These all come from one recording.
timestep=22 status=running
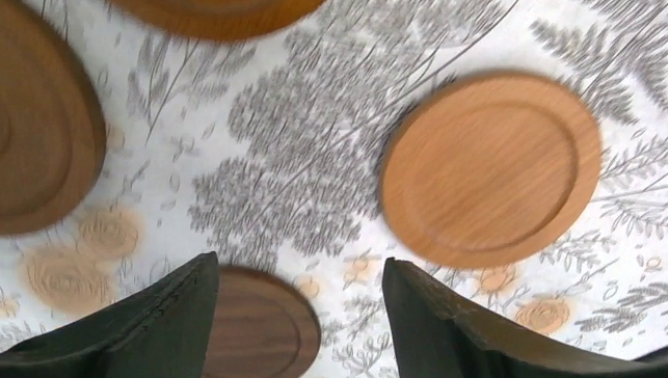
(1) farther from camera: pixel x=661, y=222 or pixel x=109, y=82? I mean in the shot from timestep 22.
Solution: pixel x=661, y=222
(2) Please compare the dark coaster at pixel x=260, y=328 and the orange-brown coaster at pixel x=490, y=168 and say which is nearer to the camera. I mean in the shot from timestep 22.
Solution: orange-brown coaster
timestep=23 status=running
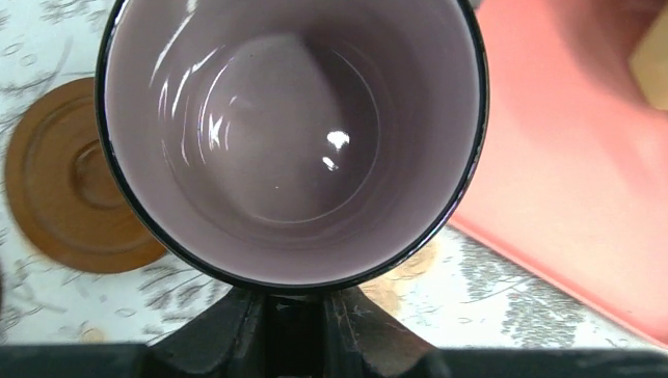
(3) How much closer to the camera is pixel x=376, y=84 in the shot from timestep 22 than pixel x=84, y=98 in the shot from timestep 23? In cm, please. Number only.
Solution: 6.8
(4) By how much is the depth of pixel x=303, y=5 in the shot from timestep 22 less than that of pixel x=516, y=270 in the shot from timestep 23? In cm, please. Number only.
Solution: 12.2
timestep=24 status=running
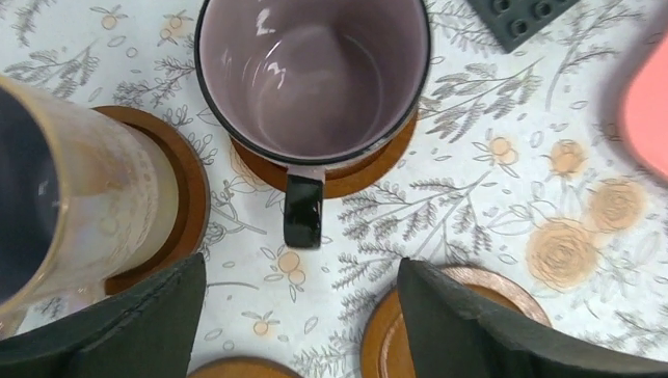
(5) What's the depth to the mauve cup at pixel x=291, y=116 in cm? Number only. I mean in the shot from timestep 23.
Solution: 13.9
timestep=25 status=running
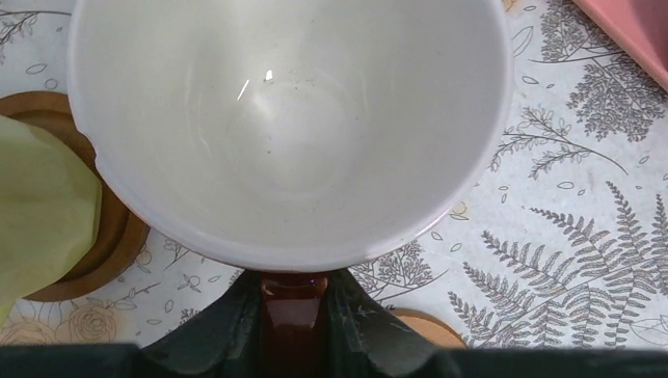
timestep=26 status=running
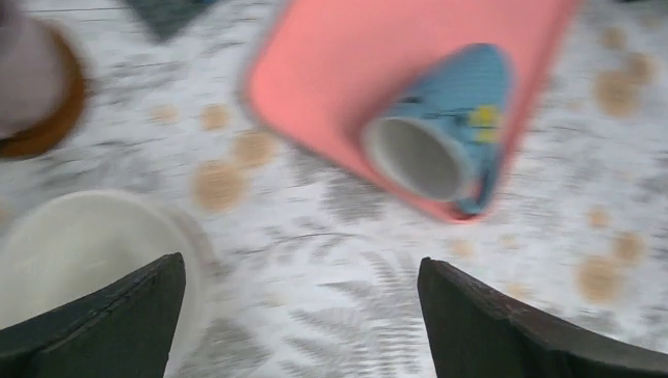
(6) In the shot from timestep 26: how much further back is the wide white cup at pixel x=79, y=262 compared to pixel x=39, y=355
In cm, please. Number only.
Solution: 23.0
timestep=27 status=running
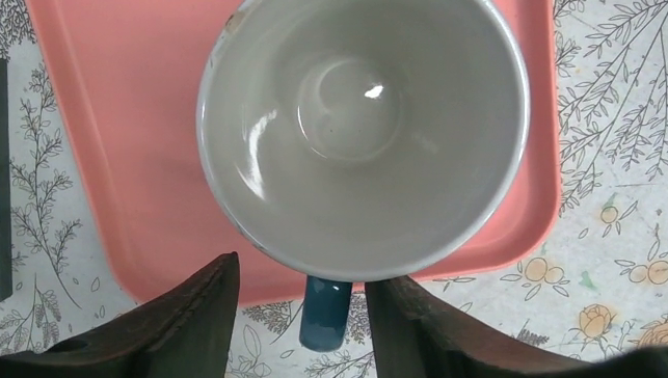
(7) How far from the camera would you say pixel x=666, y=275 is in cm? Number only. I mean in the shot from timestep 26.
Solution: 40.3
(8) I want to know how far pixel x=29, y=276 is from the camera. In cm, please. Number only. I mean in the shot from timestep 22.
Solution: 21.2
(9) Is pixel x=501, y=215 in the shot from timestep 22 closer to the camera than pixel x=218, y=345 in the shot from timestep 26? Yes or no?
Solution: yes
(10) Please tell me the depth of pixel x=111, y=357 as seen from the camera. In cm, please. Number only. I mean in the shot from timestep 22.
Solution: 6.8
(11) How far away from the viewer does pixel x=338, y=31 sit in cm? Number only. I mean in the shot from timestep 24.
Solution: 24.3
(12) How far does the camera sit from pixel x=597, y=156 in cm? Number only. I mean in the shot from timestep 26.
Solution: 41.2
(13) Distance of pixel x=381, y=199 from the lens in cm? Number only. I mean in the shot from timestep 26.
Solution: 36.1
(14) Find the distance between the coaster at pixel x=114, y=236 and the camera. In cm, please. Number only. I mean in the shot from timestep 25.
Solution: 22.4
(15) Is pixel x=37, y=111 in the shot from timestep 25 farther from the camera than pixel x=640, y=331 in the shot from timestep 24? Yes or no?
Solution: no
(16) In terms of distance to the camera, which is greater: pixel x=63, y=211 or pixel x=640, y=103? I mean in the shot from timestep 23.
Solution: pixel x=640, y=103
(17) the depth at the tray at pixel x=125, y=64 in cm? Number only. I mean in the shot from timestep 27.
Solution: 20.8
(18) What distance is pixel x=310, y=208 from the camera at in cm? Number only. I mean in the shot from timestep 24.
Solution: 17.9
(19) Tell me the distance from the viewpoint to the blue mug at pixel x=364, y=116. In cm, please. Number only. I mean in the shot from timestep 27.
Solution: 13.8
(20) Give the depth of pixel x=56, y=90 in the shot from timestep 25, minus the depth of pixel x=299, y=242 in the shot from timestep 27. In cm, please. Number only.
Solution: 11.5
